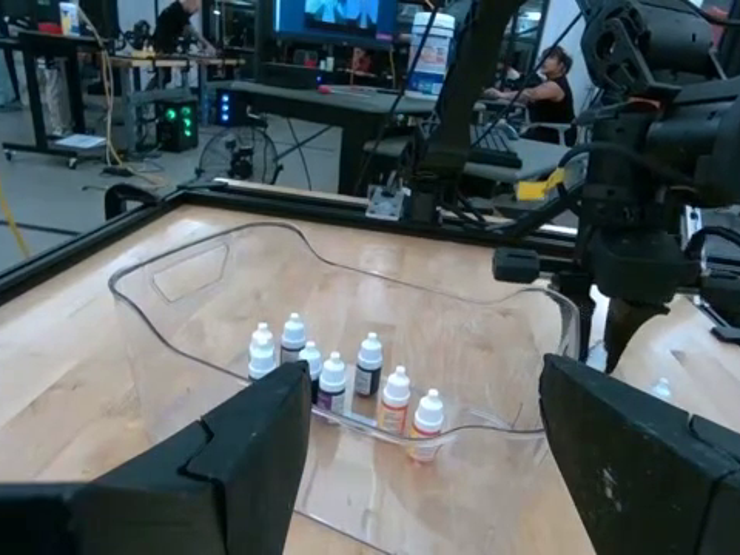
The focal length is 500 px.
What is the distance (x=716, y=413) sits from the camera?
0.413 meters

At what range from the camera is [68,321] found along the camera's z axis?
436 millimetres

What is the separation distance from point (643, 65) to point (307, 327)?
13.32 inches

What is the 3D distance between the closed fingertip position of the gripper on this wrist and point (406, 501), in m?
0.217

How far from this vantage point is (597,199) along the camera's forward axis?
35.7 cm

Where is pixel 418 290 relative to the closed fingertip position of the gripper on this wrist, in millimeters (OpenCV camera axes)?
(45, -5, 466)

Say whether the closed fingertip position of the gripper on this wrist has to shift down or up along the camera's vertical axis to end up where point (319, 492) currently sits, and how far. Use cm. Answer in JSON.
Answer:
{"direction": "down", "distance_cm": 10.7}

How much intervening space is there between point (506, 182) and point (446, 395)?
2.229 ft

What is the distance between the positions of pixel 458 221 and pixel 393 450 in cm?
50.1

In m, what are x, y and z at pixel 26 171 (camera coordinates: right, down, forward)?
(-2.449, -0.754, 3.567)

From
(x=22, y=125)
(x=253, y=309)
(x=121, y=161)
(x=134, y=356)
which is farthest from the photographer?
(x=22, y=125)

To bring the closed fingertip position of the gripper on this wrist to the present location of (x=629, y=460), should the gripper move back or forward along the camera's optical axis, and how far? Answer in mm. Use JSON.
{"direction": "back", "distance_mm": 36}

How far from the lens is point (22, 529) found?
0.118ft

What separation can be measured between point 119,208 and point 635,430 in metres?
0.747

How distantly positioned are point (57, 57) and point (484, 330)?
13.611 feet

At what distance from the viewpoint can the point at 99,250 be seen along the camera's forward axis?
57.3 centimetres

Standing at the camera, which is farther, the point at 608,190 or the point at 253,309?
the point at 253,309

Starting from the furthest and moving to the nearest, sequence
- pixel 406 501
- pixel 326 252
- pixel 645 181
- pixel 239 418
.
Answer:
1. pixel 326 252
2. pixel 645 181
3. pixel 406 501
4. pixel 239 418

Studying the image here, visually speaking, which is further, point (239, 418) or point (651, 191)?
point (651, 191)

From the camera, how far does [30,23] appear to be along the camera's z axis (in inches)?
139.98

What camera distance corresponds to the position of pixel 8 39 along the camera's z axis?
3.442 metres

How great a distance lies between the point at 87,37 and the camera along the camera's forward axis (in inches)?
138.76

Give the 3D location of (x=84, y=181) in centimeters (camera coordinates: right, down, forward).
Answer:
(-201.4, -67.8, 352.2)

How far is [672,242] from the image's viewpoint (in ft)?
1.117

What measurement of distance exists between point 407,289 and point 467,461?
0.888 ft

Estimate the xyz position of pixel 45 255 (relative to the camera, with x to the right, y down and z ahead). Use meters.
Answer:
(-0.334, -0.023, 0.513)

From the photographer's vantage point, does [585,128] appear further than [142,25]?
No
